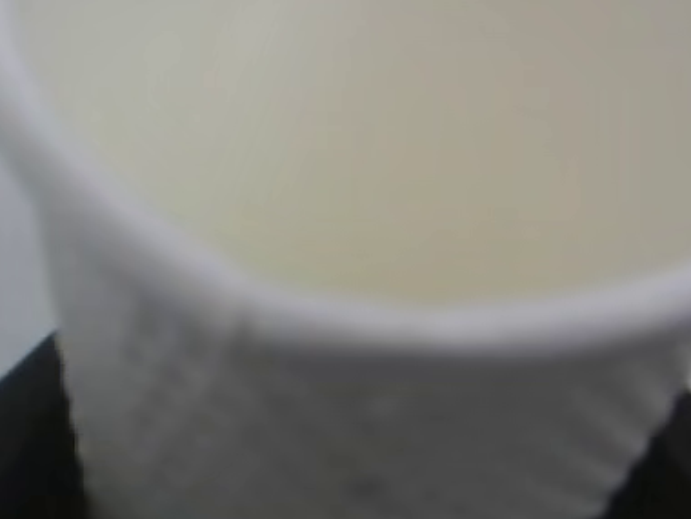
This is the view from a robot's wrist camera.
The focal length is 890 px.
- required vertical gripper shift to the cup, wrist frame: 39 millimetres up
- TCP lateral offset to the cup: 9 millimetres to the right
